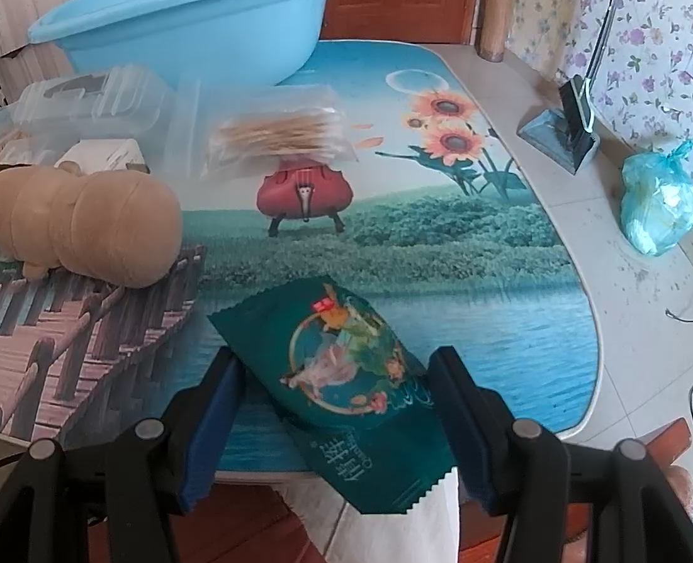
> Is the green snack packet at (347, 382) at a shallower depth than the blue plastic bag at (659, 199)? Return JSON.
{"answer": true}
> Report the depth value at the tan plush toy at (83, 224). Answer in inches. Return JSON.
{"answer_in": 4.4}
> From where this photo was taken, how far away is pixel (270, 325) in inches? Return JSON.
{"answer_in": 4.2}
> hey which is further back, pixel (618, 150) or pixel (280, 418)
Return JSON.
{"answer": "pixel (618, 150)"}
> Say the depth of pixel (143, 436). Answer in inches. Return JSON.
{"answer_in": 2.7}
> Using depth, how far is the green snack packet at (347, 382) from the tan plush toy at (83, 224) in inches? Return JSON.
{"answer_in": 4.0}
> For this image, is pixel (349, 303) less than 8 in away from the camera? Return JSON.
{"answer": true}
